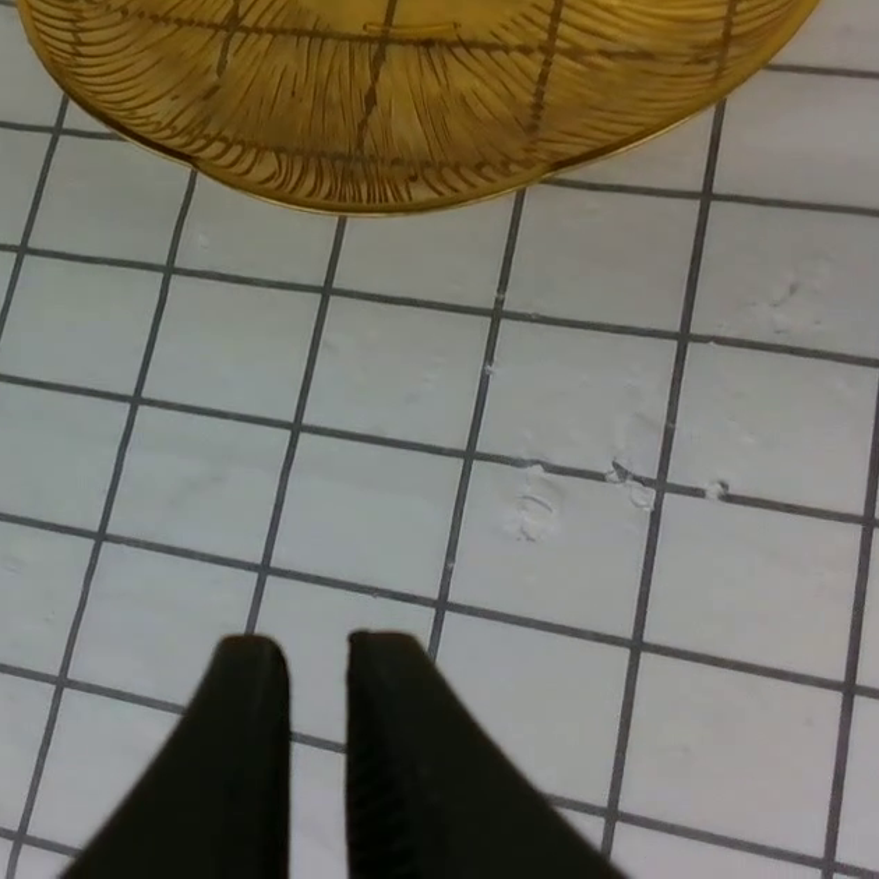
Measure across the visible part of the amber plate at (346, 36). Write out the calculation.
Actual span ≈ 19.8 cm
Edges: (32, 43), (783, 43)
Span in the image = 783 − 32 = 751 px
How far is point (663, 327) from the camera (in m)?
0.333
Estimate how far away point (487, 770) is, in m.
0.088
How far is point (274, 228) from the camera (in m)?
0.367
